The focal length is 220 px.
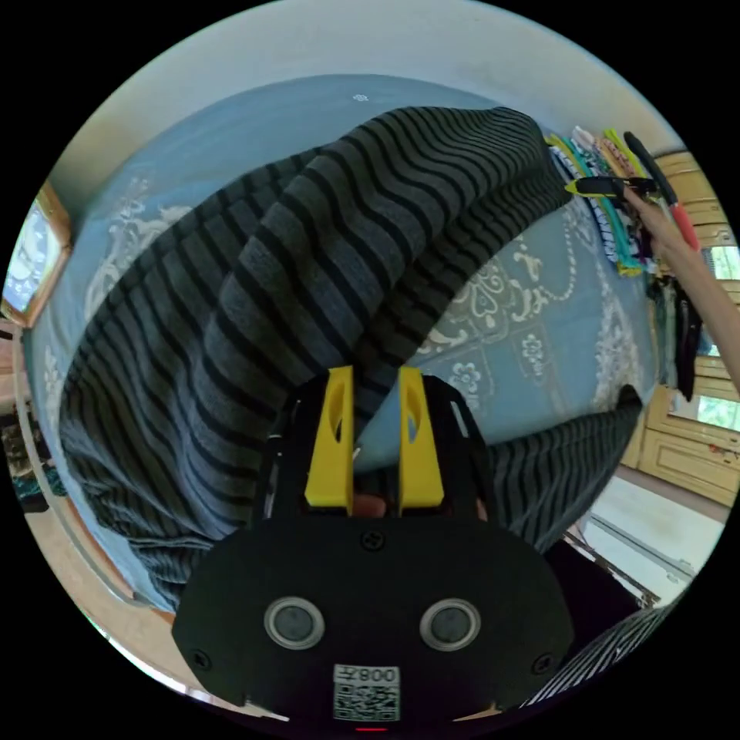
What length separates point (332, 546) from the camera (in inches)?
1.76

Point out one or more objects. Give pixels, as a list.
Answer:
- striped long sleeve [308, 255]
- blue patterned bedspread [532, 339]

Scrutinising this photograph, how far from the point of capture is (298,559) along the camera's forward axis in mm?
41

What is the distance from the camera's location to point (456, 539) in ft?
0.149

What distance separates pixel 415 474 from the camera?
69 millimetres

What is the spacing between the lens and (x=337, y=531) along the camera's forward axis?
48mm

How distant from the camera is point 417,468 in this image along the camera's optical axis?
0.071 meters

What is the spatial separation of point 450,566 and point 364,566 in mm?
22

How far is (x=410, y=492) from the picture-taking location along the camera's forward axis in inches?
2.51

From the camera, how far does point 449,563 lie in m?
0.040

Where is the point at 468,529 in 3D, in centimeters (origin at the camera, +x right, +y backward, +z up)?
(2.6, -4.7, -4.1)

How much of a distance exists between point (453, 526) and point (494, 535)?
0.013 meters

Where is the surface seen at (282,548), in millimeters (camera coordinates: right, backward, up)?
(-24, -43, -44)
